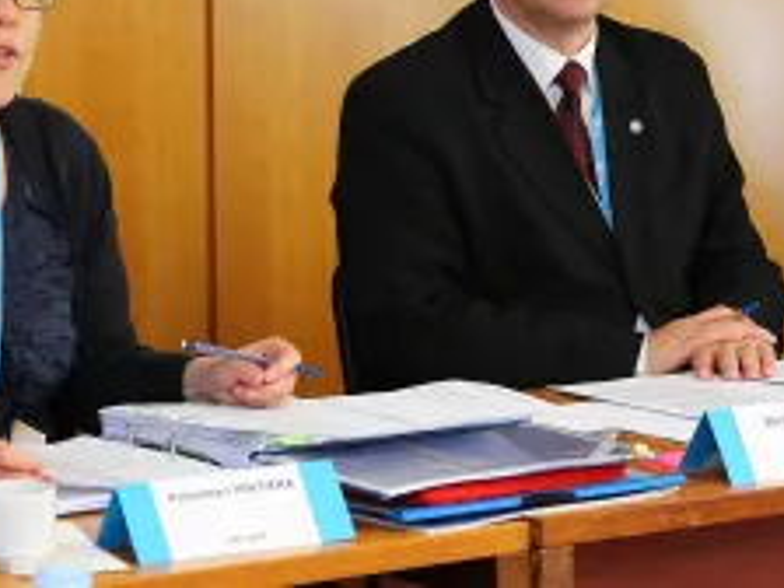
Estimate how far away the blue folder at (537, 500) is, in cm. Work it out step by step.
Edge pixels: (360, 516), (684, 483)
Real size: about 31.9 cm
Size in the image = sqrt((684 - 360)^2 + (516 - 483)^2) = 326 px
Focal length: about 4200 px
Depth = focal length * real size / size in the image = 4200 * 31.9 / 326 = 411.0 cm
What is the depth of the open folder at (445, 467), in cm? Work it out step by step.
Edge pixels: (339, 477), (617, 437)
Real size: about 28.5 cm
Size in the image = sqrt((617 - 339)^2 + (477 - 437)^2) = 281 px
Depth = focal length * real size / size in the image = 4200 * 28.5 / 281 = 426.0 cm
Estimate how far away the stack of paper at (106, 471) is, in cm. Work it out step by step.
Edge pixels: (56, 493), (214, 467)
Real size: about 16.4 cm
Size in the image = sqrt((214 - 56)^2 + (493 - 467)^2) = 160 px
Depth = focal length * real size / size in the image = 4200 * 16.4 / 160 = 430.5 cm
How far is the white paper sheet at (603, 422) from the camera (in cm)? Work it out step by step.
Edge pixels: (542, 410), (695, 429)
Real size: about 17.6 cm
Size in the image = sqrt((695 - 542)^2 + (429 - 410)^2) = 154 px
Depth = focal length * real size / size in the image = 4200 * 17.6 / 154 = 480.0 cm
